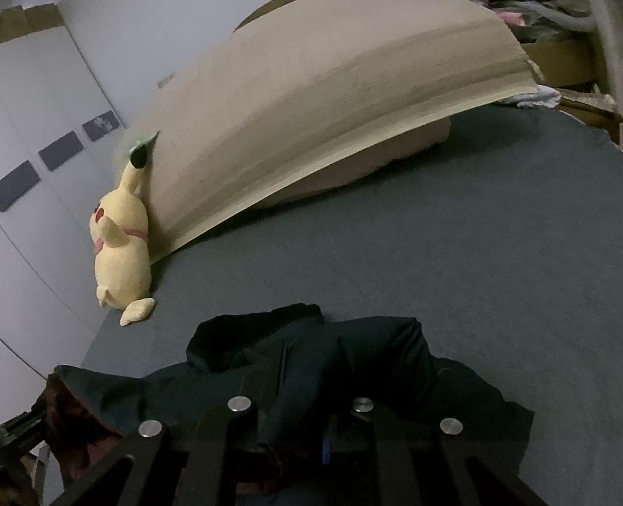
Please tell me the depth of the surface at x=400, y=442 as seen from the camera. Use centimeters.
6.4 centimeters.

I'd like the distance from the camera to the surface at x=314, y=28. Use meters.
0.420 meters.

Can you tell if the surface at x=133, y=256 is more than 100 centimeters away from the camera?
No.

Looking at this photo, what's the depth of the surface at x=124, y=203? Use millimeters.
568 millimeters.

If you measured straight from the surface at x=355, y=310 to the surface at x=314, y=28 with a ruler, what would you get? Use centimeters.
49.9 centimeters.

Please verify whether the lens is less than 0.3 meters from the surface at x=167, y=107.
No.

